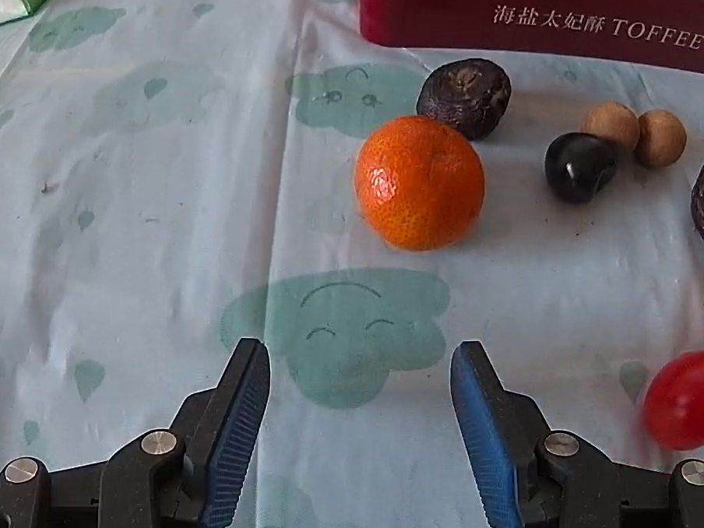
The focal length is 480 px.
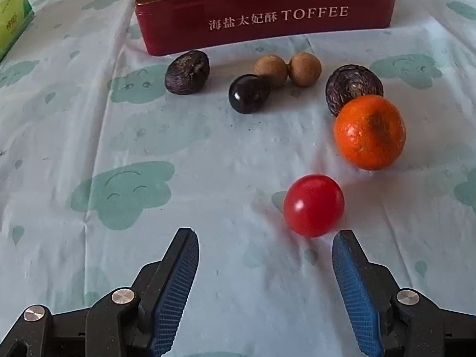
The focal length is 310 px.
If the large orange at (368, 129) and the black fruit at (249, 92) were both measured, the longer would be the large orange.
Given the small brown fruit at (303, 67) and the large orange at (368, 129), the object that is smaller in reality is the small brown fruit.
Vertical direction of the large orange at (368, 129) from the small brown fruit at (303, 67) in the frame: down
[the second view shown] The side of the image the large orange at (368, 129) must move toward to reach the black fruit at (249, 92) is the left.
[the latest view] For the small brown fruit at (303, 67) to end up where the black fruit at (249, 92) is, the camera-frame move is 1.4 inches to the left, 0.8 inches down and 0.4 inches back.
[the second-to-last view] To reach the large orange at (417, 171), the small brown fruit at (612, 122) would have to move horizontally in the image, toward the left.
